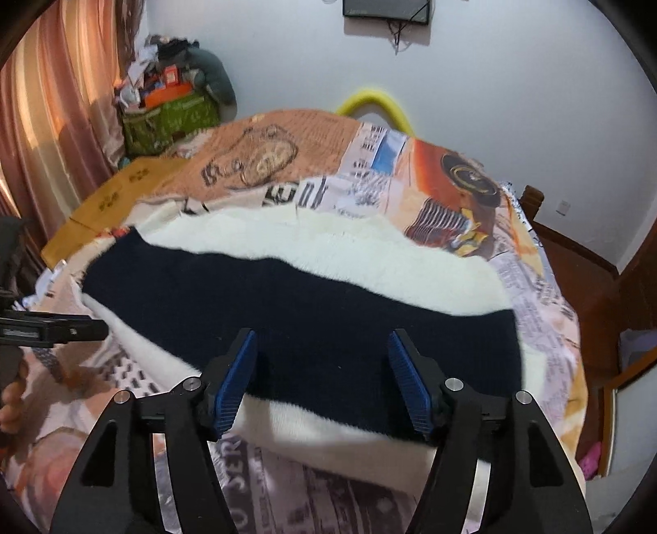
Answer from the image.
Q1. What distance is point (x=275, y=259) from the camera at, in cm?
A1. roughly 20.5 centimetres

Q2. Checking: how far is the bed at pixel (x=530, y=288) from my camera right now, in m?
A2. roughly 0.179 metres

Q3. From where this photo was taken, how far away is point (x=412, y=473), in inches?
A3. roughly 3.8 inches

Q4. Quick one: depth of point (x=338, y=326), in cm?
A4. roughly 15.5 centimetres

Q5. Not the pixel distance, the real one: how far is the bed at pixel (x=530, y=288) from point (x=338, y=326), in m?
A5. roughly 0.189 metres

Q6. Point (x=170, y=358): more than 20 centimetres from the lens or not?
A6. no

